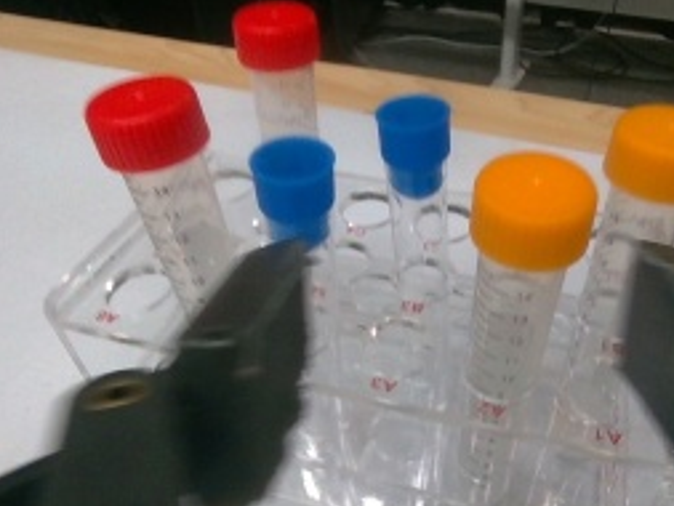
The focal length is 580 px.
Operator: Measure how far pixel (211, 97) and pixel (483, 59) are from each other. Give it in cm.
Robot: 162cm
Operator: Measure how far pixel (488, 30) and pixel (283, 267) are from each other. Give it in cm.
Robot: 213cm
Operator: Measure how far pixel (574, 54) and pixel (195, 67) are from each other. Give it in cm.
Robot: 165cm
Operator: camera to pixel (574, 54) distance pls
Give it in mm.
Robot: 1792mm
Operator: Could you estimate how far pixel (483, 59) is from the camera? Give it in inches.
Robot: 72in
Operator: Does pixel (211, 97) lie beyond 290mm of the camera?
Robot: yes
